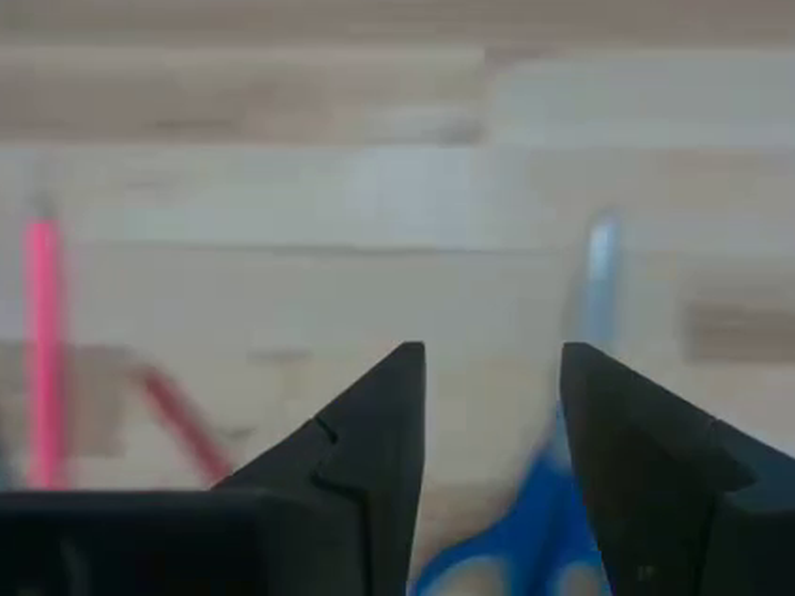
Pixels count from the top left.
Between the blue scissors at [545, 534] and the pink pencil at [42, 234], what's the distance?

~24.5 cm

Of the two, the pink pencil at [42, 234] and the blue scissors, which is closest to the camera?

The blue scissors, I think.

